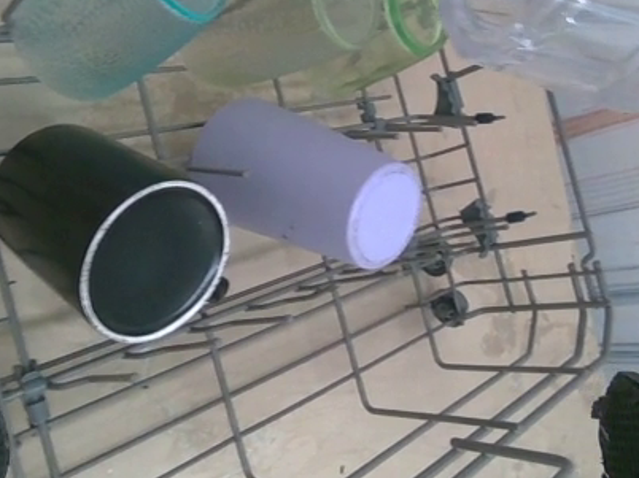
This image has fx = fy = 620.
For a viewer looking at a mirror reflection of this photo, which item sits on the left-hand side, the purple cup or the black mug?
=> The purple cup.
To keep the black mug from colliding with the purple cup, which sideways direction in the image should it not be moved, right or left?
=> Right.
